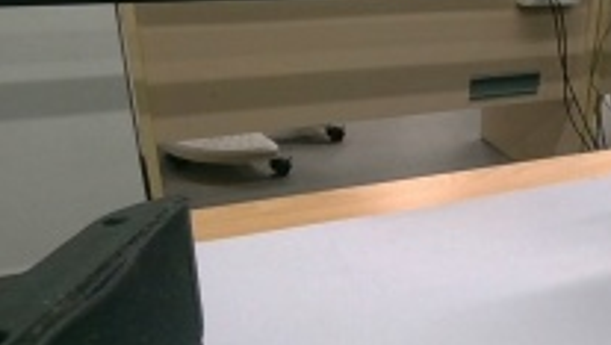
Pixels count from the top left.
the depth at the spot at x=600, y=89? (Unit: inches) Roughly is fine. 67 in
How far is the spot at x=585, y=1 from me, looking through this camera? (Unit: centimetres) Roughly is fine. 159 cm
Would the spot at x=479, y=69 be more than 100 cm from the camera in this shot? yes
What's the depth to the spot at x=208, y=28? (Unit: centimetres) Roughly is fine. 144 cm
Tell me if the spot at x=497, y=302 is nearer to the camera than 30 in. yes
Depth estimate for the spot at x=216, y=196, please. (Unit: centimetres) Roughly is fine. 199 cm
